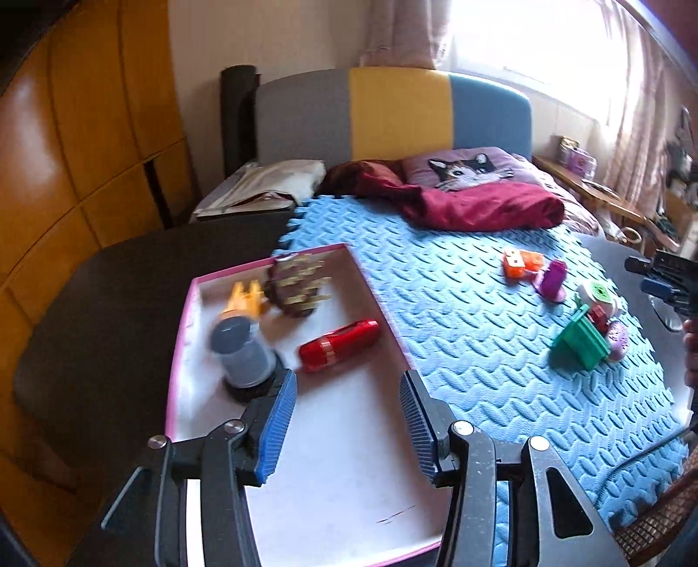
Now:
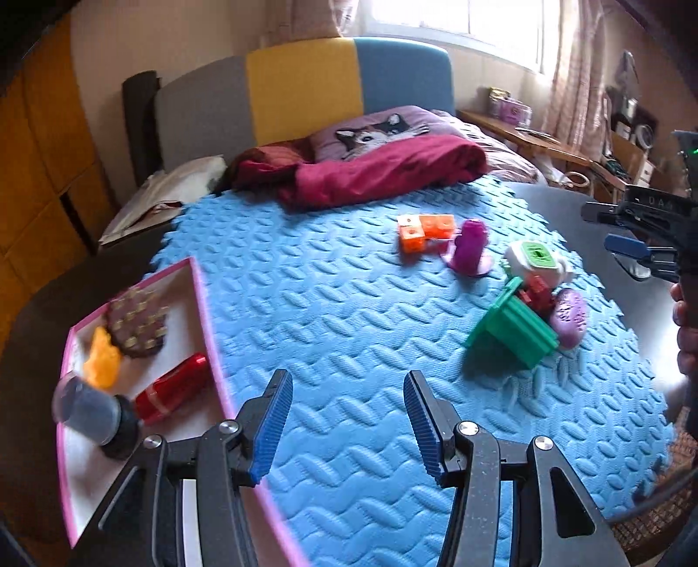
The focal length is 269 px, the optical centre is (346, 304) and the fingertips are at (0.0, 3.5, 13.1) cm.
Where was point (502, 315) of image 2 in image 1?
[576, 326]
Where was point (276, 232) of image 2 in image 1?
[406, 241]
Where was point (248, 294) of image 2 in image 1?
[392, 284]
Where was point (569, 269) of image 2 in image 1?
[619, 307]
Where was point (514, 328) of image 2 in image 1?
[583, 336]
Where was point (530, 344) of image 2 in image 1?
[592, 350]
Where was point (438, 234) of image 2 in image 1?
[531, 267]
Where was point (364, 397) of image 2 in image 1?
[489, 369]
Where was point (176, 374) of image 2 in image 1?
[349, 332]
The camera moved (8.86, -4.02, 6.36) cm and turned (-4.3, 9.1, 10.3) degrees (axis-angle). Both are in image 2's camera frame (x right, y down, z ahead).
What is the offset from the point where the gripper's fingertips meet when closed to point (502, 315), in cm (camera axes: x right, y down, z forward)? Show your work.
In image 1: (576, 326)
Lens distortion: too large to triangulate
Depth ≈ 16.7 cm
Right of the camera ≈ 11.0 cm
Down from the camera ≈ 0.7 cm
Offset = (right, down, depth) - fingertips = (11.0, 0.7, 16.7) - (0.0, 3.5, 13.1) = (11.0, -2.8, 3.6) cm
Between the fingers? no
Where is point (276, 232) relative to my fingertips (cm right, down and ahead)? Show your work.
In image 1: (406, 241)
Lens distortion: too large to triangulate
Depth ≈ 29.7 cm
Right of the camera ≈ -8.2 cm
Down from the camera ≈ -8.4 cm
Offset = (right, down, depth) - fingertips = (-8.2, -8.4, 29.7) - (0.0, 3.5, 13.1) = (-8.2, -11.9, 16.6) cm
Between the fingers? no
